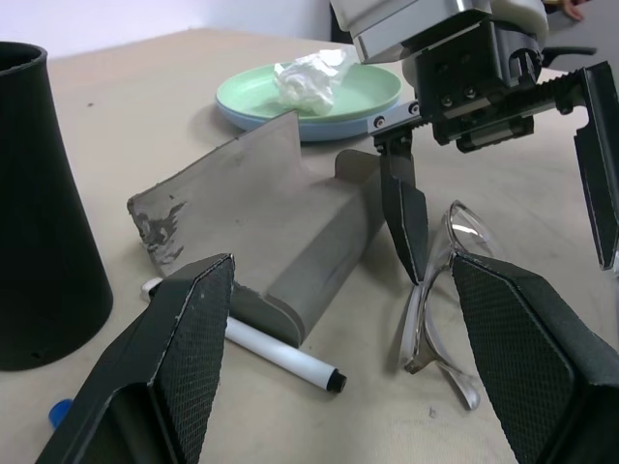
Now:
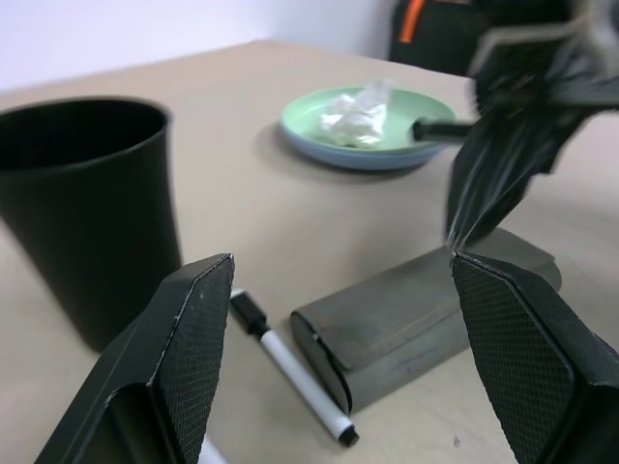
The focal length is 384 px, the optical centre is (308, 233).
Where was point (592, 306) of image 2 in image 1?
[557, 254]
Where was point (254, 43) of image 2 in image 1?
[189, 31]
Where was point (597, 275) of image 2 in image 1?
[558, 223]
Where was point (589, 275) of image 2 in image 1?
[550, 225]
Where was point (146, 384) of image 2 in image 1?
on the gripper
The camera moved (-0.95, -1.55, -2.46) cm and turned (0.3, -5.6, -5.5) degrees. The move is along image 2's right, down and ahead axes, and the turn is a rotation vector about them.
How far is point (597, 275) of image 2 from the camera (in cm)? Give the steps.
In image 1: (558, 223)
Lens distortion: small
Without the rotation = (558, 223) rotated by (-0.3, 5.6, 5.5) degrees = (615, 252)
Parallax in y = 252 − 275 = -23 px
Pixels from centre = 252 − 233 = 19 px
Depth = (focal length × move down − pixels from centre × move ahead) / parallax = (384 × (-1.55) − 19 × (-2.46)) / (-23) = (-595.2 − (-46.74)) / (-23) = -548.46 / (-23) = 23.8 cm
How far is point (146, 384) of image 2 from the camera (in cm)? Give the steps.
In image 1: it moves with the camera, so can't triangulate
Depth by eye ≈ 5.7 cm
